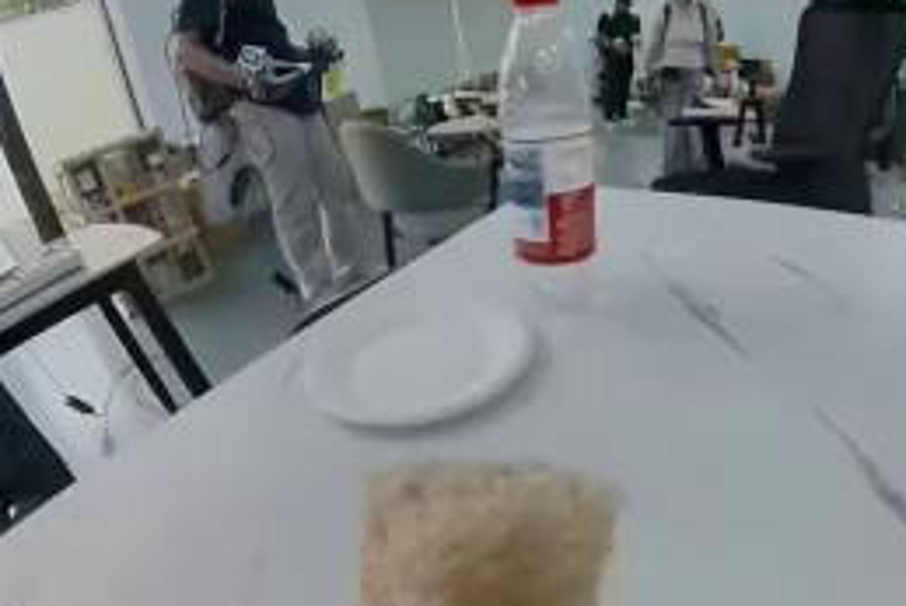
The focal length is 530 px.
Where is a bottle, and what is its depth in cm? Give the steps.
Pixel: (550, 183)
Endpoints: (501, 122), (589, 122)
Apparent size = 589 − 501 = 88 px
Physical size ≈ 5.7 cm
Distance = focal length × physical size ÷ apparent size = 530 × 5.7 ÷ 88 = 34.3 cm
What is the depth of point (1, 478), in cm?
118.9
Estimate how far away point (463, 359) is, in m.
0.347
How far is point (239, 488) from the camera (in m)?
0.277
